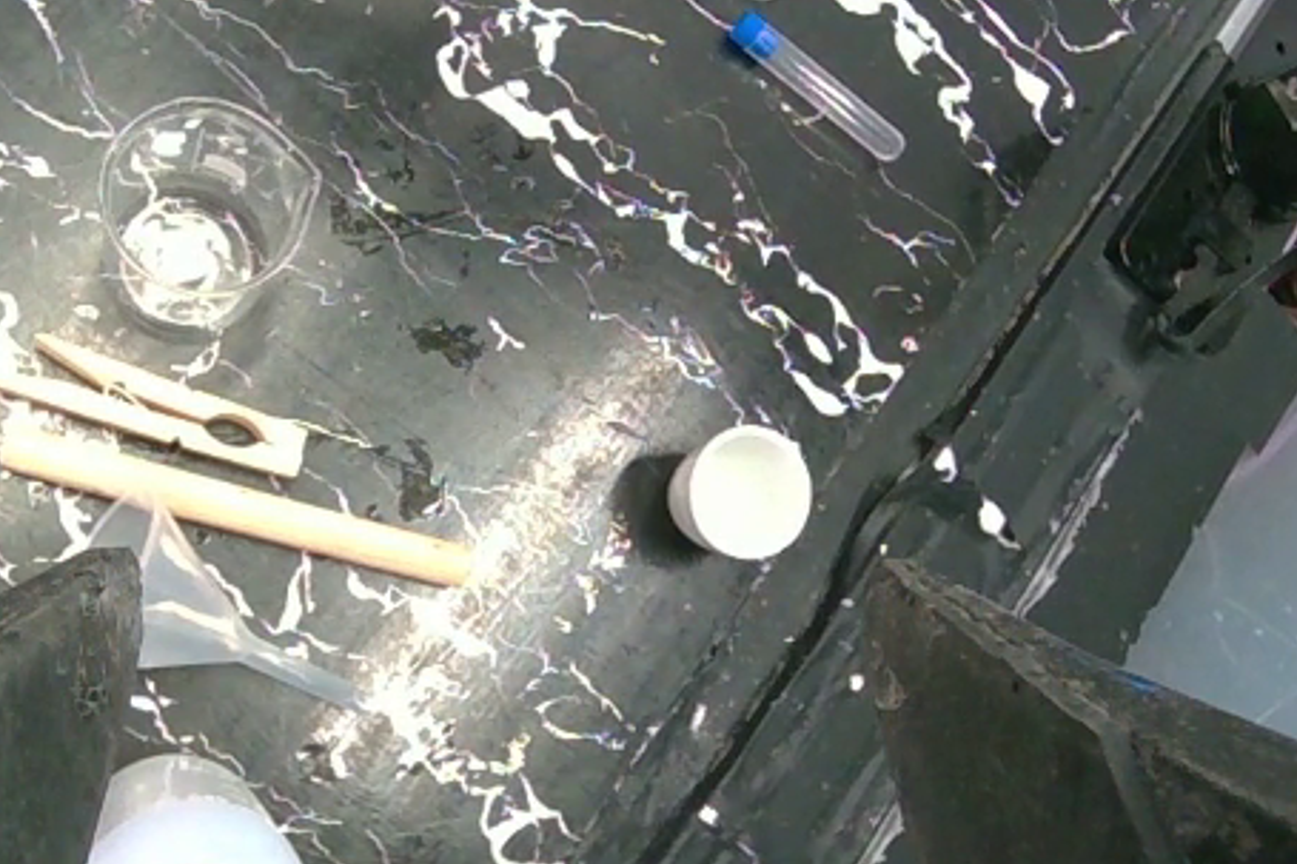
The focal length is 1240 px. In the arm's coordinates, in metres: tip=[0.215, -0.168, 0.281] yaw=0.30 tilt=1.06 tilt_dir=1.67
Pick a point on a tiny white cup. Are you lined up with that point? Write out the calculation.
Tiny white cup: at (745, 491)
Spot straight below the gripper: (234, 604)
Error right in the picture ≈ 0.165 m
Error up in the picture ≈ 0.039 m
Picture right, in the arm's axes = (cos(yaw), sin(yaw)) = (cos(0.30), sin(0.30)) = (0.955, 0.296)
Picture up, in the arm's axes = (-sin(yaw), cos(yaw)) = (-0.296, 0.955)
Move = error right * picture right + error up * picture up = 0.165 * (0.955, 0.296) + 0.039 * (-0.296, 0.955) = (0.146, 0.086) m
New position = tip + move = (0.215, -0.168) + (0.146, 0.086) = (0.361, -0.082) m
Length of the move = sqrt(0.146^2 + 0.086^2) = 0.169 m
Lined up (within 0.02 m)? 0.169 >= 0.02, so no
